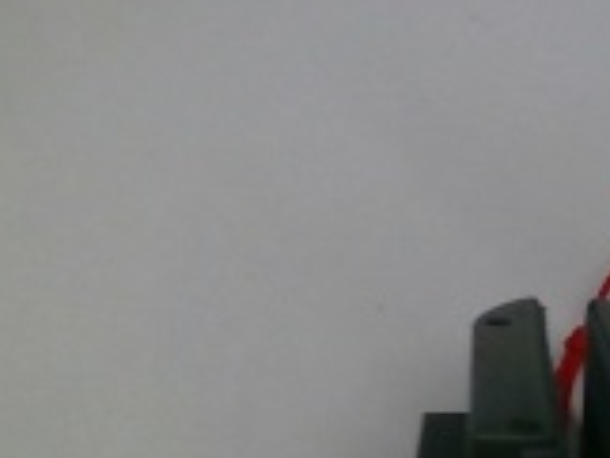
**Question:** Find the distance between the surface at [452, 168] and the camera.
**Answer:** 13.5 centimeters

**Question:** camera to the surface at [365, 81] distance pls
**Answer:** 15.0 centimeters

**Question:** I'd like the distance from the camera to the surface at [77, 206].
**Answer:** 14.5 centimeters

**Question:** I'm trying to figure out how much farther back the surface at [111, 13] is than the surface at [28, 410]. Any idea?
**Answer:** 4.6 centimeters

**Question:** Tell me how far into the scene the surface at [187, 119] sits, measured from the camera.
**Answer:** 15.2 centimeters

**Question:** For this image, determine the depth of the surface at [320, 119].
**Answer:** 14.6 centimeters

